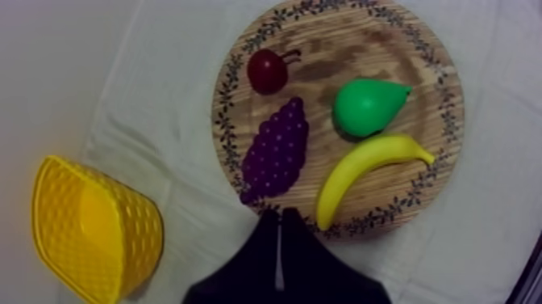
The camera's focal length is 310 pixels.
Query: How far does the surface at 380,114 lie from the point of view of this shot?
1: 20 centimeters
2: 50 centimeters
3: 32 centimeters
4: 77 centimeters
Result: 3
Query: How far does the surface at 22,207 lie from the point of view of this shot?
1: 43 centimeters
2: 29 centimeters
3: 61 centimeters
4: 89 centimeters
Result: 1
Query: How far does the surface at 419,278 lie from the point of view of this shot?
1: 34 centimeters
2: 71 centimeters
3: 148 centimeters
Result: 1
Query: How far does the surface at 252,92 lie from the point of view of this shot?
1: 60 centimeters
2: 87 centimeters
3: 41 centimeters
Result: 3
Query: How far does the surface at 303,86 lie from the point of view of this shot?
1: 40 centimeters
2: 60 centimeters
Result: 1
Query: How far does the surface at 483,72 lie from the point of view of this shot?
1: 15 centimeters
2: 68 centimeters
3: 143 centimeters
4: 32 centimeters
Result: 4
